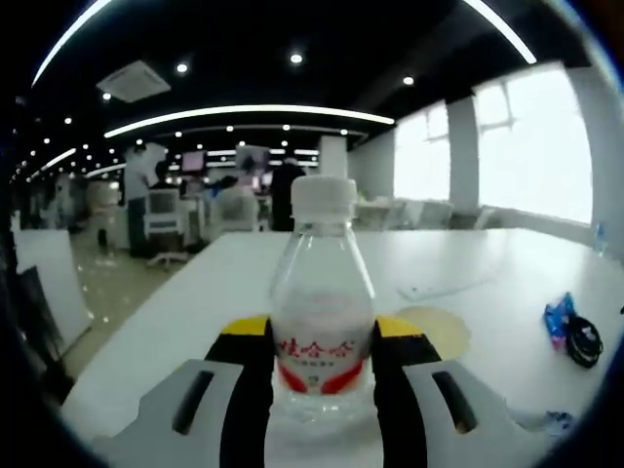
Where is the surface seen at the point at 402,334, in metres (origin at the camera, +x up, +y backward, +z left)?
(-0.047, -0.078, -0.036)

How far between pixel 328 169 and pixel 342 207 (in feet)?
18.307

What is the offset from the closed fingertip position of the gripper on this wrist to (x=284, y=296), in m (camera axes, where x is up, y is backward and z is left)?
(0.019, 0.034, 0.014)

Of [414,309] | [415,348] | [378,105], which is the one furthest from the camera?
[378,105]

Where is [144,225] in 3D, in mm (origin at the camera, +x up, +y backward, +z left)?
(31, -1797, 2078)

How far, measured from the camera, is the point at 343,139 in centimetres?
545.7

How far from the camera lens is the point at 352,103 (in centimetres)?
370.9

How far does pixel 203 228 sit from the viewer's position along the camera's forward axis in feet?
9.667

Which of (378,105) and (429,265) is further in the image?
(378,105)

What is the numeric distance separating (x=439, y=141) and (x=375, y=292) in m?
3.576

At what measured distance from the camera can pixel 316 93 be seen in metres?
3.301

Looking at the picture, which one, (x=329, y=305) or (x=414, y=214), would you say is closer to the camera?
(x=329, y=305)

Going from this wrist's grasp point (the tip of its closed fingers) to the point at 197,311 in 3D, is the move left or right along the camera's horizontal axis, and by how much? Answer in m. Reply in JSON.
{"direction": "left", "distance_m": 0.178}

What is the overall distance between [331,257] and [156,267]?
2970 millimetres

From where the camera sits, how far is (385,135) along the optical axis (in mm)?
4570

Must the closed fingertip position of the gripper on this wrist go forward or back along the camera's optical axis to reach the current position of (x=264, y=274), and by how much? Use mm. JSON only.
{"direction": "forward", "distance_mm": 287}

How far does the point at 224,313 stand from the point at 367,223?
3098mm

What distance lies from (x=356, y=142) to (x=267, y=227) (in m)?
4.721

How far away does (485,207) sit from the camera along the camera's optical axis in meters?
2.089

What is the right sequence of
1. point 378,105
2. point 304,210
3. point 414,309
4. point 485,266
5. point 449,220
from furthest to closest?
point 378,105 > point 449,220 > point 485,266 > point 414,309 > point 304,210

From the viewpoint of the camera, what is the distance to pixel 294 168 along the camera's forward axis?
241.5cm

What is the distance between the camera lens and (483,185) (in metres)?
2.117

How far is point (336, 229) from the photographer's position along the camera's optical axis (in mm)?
94

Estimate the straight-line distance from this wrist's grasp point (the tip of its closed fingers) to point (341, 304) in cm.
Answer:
4.6

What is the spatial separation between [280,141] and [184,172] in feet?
11.314

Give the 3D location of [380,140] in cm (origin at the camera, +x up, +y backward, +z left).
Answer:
(223.5, -481.5, -154.1)
